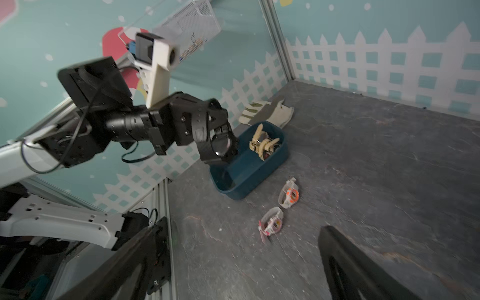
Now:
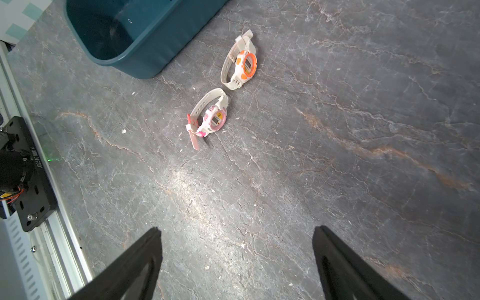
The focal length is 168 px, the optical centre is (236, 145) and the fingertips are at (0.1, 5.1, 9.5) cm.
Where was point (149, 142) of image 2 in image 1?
[234, 238]
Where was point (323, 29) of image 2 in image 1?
[336, 177]
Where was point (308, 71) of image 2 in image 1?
[330, 200]
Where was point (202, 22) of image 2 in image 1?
[269, 173]
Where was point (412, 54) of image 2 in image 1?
[393, 192]
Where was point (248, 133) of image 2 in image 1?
[296, 236]
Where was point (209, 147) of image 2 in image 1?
[271, 244]
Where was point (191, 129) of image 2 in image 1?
[261, 229]
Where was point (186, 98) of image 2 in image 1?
[258, 211]
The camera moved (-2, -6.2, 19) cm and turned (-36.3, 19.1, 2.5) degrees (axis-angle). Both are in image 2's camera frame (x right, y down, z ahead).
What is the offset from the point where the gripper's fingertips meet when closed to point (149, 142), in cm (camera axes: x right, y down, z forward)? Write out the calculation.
In image 1: (234, 238)
Lens distortion: small
Without the rotation = (234, 238) rotated by (36.3, -19.1, -2.5) degrees = (179, 125)
Parallax in x = 179 - 149 = 30 px
Pixels from centre = 179 - 236 = -57 px
Depth = (focal length * move right - pixels from centre * move ahead) / parallax = (168 * (-2) - (-57) * 19) / 30 = (-336 - (-1083)) / 30 = 747 / 30 = 24.9 cm
Right of the camera ~ -13.0 cm
Down from the camera ~ -0.3 cm
Offset = (right, down, depth) - fingertips = (-13.0, -0.3, 24.9) - (0.1, 5.1, 9.5) = (-13.1, -5.4, 15.4) cm
Between the fingers? no
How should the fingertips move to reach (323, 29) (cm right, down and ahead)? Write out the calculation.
In image 1: (336, 177)
Lens distortion: small
Without the rotation = (336, 177) rotated by (36.3, -19.1, -2.5) degrees = (274, 64)
Parallax in x = 274 - 323 = -49 px
Pixels from centre = 274 - 236 = 38 px
Depth = (focal length * move right - pixels from centre * move ahead) / parallax = (168 * (-2) - 38 * 19) / (-49) = (-336 - 722) / (-49) = -1058 / (-49) = 21.6 cm
Right of the camera ~ 11.2 cm
Down from the camera ~ -13.8 cm
Offset = (right, down, depth) - fingertips = (11.2, -13.8, 21.6) - (0.1, 5.1, 9.5) = (11.1, -18.9, 12.1) cm
Between the fingers? no
